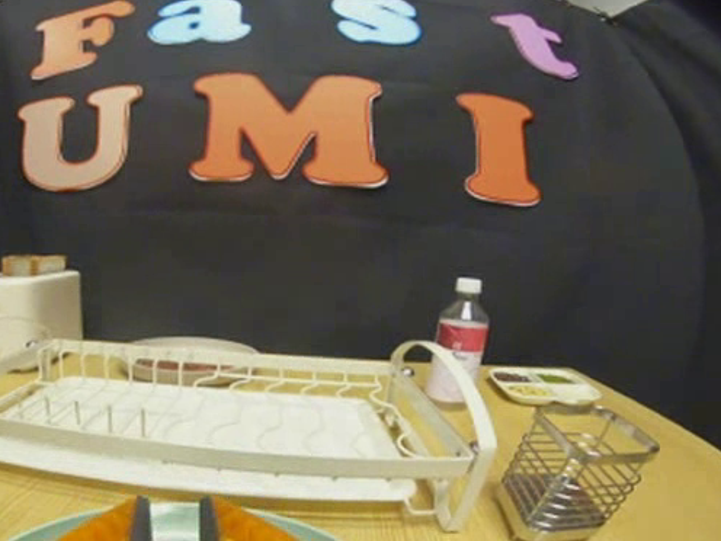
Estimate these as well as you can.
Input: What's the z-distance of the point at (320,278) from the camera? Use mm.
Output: 863
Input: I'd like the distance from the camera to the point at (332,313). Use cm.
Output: 86.5
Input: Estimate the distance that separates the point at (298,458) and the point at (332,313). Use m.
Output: 0.585
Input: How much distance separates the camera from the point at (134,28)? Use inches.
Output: 33.3
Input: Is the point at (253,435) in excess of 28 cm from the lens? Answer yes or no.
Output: Yes.
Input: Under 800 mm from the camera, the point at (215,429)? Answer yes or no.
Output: Yes.
